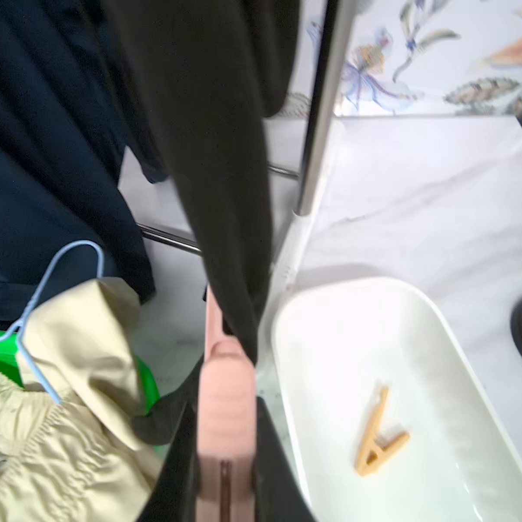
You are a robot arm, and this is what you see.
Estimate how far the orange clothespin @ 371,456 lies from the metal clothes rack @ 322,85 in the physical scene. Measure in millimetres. 313
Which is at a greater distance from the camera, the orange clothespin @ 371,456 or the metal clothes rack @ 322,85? orange clothespin
